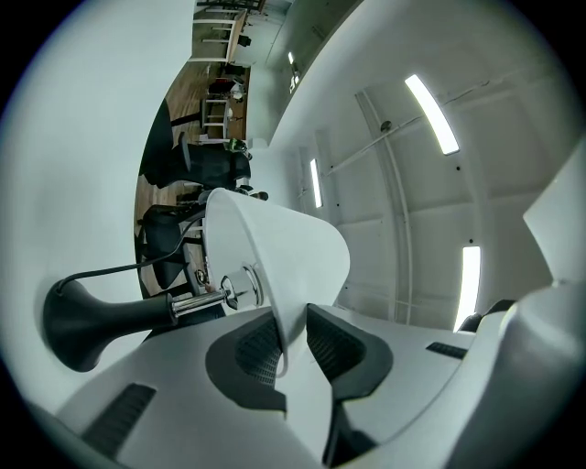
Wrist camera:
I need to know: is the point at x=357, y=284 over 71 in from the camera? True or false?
true
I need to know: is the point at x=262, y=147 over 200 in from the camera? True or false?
false
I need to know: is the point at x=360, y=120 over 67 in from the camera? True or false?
true
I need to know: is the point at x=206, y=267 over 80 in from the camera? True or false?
true
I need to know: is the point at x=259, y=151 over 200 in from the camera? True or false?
false
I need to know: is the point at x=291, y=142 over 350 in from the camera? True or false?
false
